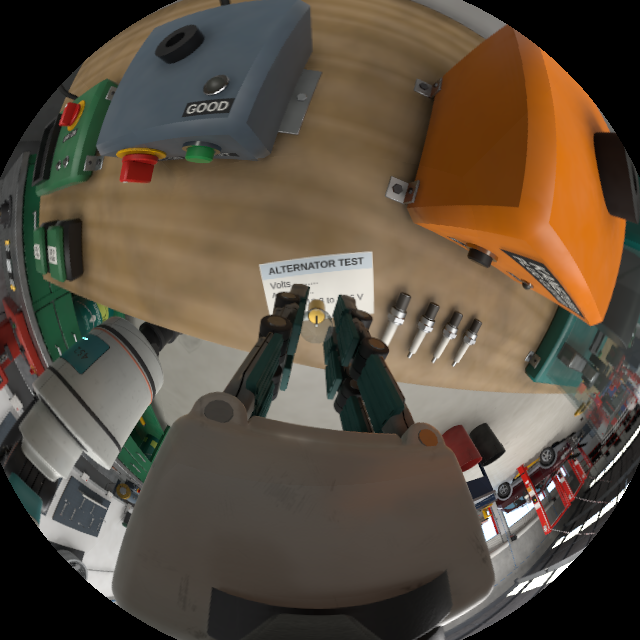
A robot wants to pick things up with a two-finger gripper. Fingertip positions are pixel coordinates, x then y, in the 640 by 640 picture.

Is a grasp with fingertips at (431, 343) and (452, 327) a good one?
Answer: No

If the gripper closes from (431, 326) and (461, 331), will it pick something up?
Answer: Yes

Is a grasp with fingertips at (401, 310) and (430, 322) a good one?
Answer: No

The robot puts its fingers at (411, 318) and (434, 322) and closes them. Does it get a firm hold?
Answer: Yes

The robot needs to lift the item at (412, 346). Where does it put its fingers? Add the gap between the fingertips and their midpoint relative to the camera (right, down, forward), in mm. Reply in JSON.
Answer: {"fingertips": [[405, 326], [427, 334]], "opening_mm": 40, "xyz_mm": [129, 14, 259]}

